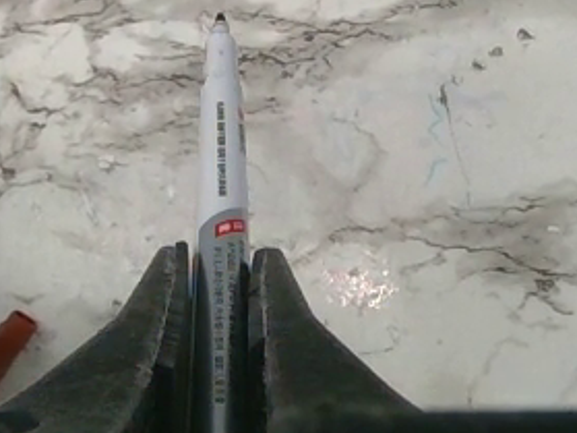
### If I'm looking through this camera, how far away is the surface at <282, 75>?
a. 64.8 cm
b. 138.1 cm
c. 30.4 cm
c

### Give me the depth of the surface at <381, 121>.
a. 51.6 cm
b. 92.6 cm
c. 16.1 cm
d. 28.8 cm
d

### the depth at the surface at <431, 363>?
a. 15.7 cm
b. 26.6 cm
b

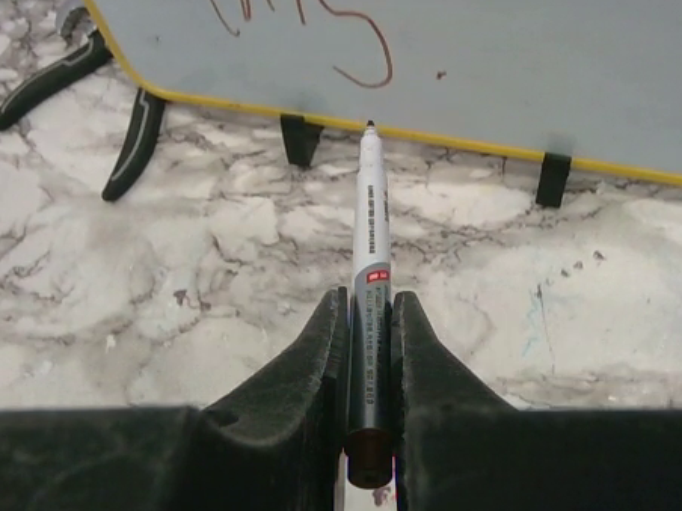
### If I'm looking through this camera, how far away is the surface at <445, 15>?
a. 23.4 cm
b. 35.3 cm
a

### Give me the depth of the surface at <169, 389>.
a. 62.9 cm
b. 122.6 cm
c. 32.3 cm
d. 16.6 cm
c

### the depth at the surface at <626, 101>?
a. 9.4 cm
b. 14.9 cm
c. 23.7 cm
c

